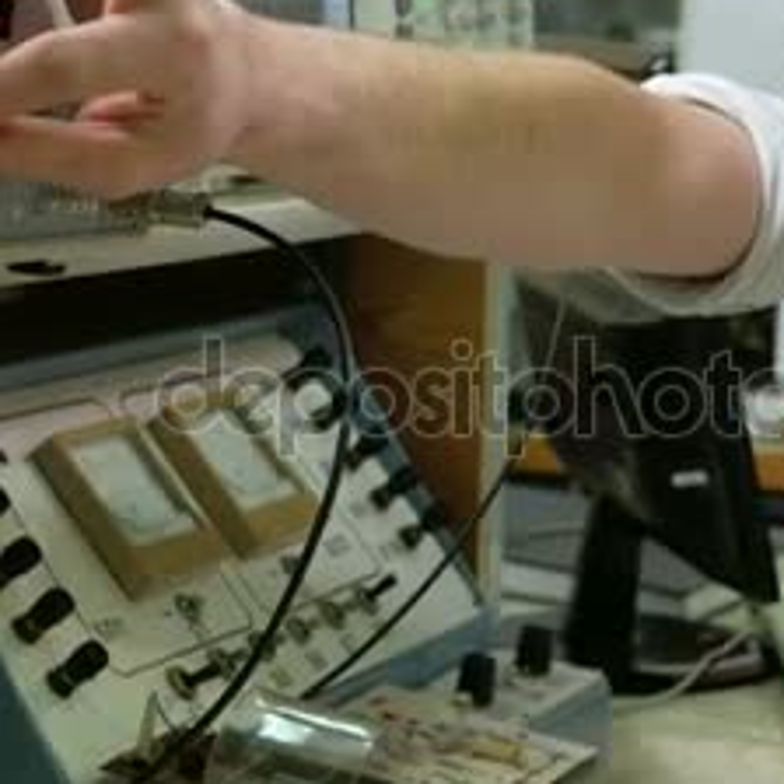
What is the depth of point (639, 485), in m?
1.468
